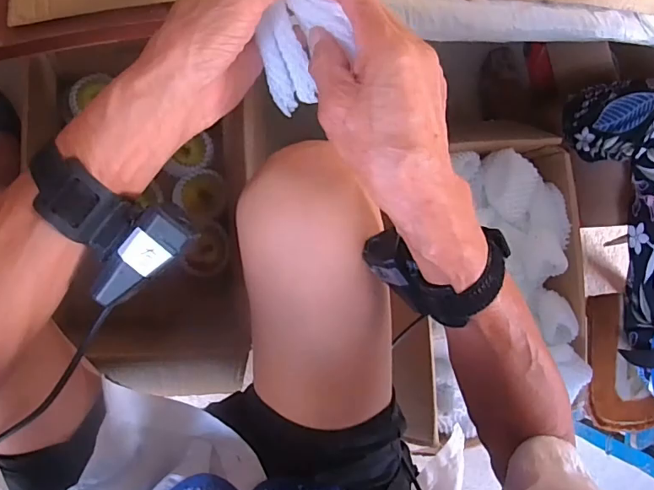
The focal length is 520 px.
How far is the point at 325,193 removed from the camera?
354mm

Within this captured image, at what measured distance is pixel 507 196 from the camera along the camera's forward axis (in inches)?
25.36

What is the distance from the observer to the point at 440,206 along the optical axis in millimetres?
291

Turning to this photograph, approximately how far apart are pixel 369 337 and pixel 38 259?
0.247 meters

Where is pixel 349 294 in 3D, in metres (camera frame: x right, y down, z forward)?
(0.016, 0.035, 0.370)

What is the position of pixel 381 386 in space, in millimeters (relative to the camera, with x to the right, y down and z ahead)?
(48, 119, 429)

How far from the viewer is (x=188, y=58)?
0.829 feet

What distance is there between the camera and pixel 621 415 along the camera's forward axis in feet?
2.433

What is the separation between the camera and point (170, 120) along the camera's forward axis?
10.46 inches

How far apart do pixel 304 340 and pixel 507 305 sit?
149 mm

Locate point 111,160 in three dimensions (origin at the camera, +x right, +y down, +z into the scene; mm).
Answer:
(-114, -46, 256)

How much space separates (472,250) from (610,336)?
59.5cm

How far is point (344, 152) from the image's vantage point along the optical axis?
0.293 meters

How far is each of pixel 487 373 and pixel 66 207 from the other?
0.957 ft

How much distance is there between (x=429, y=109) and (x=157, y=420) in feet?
1.260

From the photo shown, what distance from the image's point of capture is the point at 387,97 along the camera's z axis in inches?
10.73

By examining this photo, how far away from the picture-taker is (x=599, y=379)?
2.510ft
